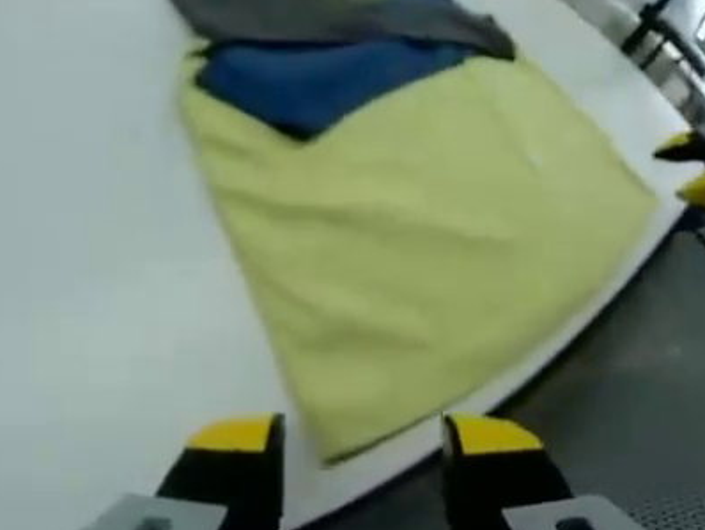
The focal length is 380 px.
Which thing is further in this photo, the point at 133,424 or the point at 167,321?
the point at 167,321

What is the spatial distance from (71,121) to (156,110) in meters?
0.057

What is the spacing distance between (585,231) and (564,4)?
77.2 centimetres

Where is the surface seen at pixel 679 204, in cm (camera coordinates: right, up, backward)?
(37.4, 6.7, -30.6)

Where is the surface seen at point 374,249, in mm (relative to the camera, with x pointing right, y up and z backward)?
(10, 7, -171)

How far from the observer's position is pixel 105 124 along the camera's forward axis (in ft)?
0.556

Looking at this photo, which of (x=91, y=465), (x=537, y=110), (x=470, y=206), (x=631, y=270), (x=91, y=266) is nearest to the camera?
(x=91, y=465)

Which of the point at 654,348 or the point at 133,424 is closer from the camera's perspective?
the point at 133,424

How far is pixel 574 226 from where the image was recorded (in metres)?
0.223

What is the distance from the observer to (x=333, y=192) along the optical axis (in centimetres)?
18.0

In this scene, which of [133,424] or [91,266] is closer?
[133,424]

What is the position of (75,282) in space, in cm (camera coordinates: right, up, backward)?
(-11.9, -0.8, -13.0)

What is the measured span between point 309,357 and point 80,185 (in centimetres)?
14.1

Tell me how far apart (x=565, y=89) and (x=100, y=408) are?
1.547 feet

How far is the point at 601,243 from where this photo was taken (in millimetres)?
224

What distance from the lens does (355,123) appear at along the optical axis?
20.9 cm

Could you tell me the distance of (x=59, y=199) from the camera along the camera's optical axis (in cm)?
14.3

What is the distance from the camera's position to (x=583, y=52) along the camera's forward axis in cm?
44.9

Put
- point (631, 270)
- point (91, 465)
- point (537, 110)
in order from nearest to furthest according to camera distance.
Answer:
point (91, 465) → point (631, 270) → point (537, 110)

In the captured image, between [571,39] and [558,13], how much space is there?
6.18 inches

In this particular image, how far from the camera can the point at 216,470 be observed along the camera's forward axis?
0.075 meters

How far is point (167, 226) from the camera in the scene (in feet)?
0.502

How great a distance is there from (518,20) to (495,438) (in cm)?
55.0
